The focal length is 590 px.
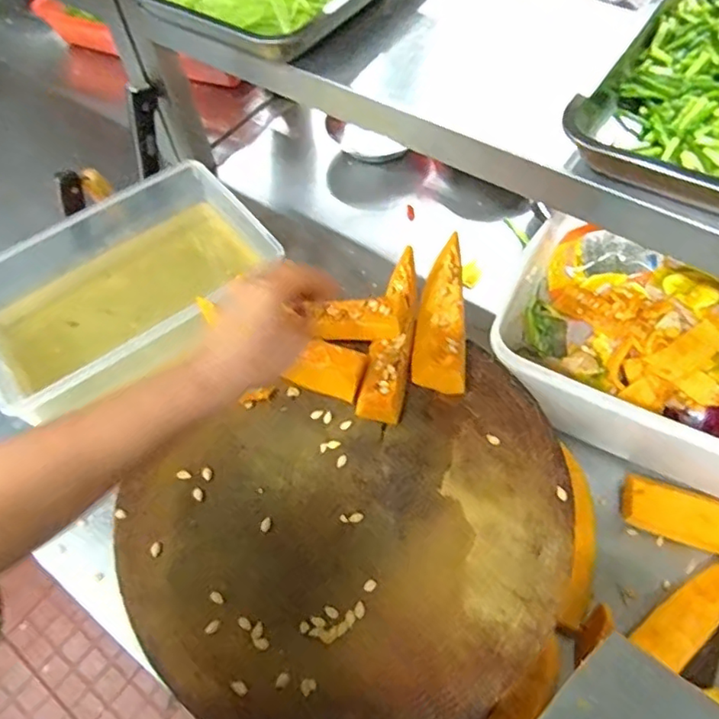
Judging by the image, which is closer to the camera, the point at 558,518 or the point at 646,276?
the point at 558,518

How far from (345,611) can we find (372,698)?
0.064 m

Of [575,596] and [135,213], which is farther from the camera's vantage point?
[135,213]

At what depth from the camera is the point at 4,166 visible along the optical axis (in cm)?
103.4

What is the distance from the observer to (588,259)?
694mm

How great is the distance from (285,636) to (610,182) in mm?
471

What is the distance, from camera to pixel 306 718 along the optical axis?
17.18 inches

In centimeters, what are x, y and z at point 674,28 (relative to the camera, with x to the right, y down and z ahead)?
(30.4, -31.9, 56.5)

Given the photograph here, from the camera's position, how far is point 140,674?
1.342 metres

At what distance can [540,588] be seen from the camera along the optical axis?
1.545 feet

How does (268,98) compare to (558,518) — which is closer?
(558,518)

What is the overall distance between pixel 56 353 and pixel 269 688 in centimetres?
49.8

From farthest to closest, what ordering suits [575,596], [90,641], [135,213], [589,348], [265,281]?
[90,641] → [135,213] → [589,348] → [575,596] → [265,281]

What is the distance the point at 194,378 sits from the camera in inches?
15.58

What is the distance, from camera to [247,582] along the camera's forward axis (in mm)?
493

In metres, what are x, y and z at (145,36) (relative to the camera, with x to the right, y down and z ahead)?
(-0.276, -0.416, 0.754)

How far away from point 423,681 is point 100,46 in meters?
1.320

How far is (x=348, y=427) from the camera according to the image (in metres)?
0.562

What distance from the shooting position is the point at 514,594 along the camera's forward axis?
46.9 centimetres

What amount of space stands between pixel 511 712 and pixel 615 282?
0.455 m

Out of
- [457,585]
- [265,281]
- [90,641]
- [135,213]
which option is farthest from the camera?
[90,641]

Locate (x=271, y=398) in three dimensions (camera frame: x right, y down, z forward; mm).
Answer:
(-87, 39, 580)

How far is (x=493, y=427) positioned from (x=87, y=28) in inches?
46.09
